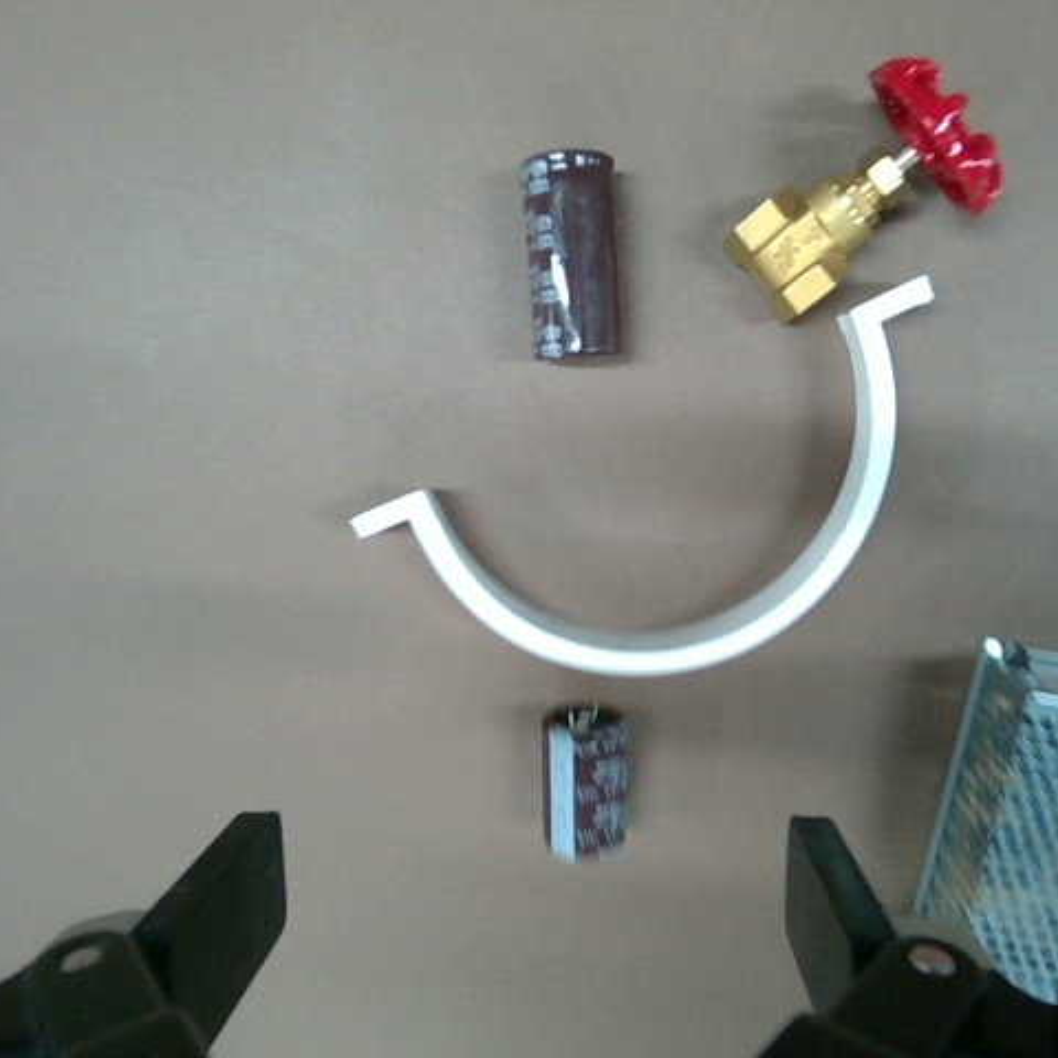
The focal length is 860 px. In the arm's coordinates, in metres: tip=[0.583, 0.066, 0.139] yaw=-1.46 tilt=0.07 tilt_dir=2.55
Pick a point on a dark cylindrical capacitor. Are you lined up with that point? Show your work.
Dark cylindrical capacitor: pixel (569, 203)
Where the gripper would land: (576, 670)
Error right in the image ≈ 0.001 m
Error up in the image ≈ 0.149 m
Image right, in the arm's axes = (cos(yaw), sin(yaw)) = (cos(-1.46), sin(-1.46)) = (0.111, -0.994)
Image up, in the arm's axes = (-sin(yaw), cos(yaw)) = (0.994, 0.111)
Move = error right × image right + error up × image up = 0.001 × (0.111, -0.994) + 0.149 × (0.994, 0.111) = (0.148, 0.016) m
Target = tip + move = (0.583, 0.066) + (0.148, 0.016) = (0.731, 0.082) m
Length of the move = √(0.148² + 0.016²) = 0.149 m
Lined up (within 0.02 m)? 0.149 ≥ 0.02, so no
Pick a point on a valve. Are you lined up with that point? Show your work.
Valve: pixel (794, 243)
Where the gripper would land: (576, 670)
Error right in the image ≈ 0.069 m
Error up in the image ≈ 0.135 m
Image right, in the arm's axes = (cos(yaw), sin(yaw)) = (cos(-1.46), sin(-1.46)) = (0.111, -0.994)
Image up, in the arm's axes = (-sin(yaw), cos(yaw)) = (0.994, 0.111)
Move = error right × image right + error up × image up = 0.069 × (0.111, -0.994) + 0.135 × (0.994, 0.111) = (0.142, -0.054) m
Target = tip + move = (0.583, 0.066) + (0.142, -0.054) = (0.725, 0.012) m
Length of the move = √(0.142² + (-0.054)²) = 0.152 m
Lined up (within 0.02 m)? 0.152 ≥ 0.02, so no
